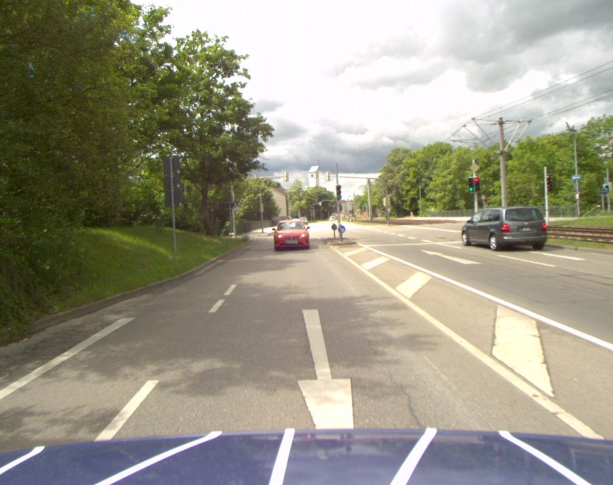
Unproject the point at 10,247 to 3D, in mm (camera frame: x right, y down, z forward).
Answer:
(-4550, 75, 6242)

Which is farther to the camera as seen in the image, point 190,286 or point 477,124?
point 477,124

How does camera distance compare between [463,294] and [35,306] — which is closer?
[35,306]

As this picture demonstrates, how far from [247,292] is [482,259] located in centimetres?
836

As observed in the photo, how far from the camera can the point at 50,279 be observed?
7.23m

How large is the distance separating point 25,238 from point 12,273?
0.73 meters

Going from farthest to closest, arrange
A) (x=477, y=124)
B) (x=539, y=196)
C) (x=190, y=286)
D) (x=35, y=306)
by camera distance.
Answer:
1. (x=539, y=196)
2. (x=477, y=124)
3. (x=190, y=286)
4. (x=35, y=306)

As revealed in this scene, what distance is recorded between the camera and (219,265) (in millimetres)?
16076

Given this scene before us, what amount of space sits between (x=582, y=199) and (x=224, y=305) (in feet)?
151

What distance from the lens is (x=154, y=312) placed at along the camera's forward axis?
26.2ft

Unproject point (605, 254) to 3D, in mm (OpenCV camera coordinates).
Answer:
(9159, 362, 13268)

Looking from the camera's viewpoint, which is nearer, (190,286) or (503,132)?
(190,286)

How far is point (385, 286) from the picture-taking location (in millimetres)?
9685

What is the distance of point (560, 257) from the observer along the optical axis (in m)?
14.1

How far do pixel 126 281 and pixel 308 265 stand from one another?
236 inches

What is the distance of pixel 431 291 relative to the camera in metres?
8.91

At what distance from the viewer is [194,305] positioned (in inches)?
334

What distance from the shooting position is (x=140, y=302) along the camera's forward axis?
9.13 meters

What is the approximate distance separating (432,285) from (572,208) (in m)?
42.7

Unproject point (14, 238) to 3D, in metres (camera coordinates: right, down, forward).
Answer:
(-4.87, -0.06, 6.77)

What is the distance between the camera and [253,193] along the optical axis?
232 ft

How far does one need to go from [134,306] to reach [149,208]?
31.6 meters

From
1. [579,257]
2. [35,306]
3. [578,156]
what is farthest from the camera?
[578,156]
